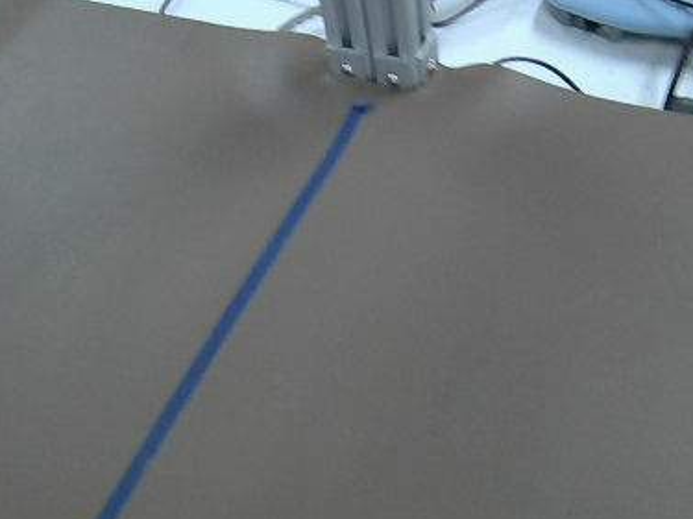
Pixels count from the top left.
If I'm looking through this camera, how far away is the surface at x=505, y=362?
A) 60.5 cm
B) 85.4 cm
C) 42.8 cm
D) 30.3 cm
C) 42.8 cm
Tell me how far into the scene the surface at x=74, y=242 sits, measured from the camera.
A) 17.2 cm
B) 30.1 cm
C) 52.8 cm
C) 52.8 cm
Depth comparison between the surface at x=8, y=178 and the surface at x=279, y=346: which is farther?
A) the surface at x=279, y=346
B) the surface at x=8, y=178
B) the surface at x=8, y=178
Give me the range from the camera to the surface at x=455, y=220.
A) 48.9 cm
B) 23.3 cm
A) 48.9 cm
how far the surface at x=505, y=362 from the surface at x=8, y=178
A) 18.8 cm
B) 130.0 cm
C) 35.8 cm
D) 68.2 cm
C) 35.8 cm
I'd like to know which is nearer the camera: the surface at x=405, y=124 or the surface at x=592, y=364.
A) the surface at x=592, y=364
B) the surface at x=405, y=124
A) the surface at x=592, y=364
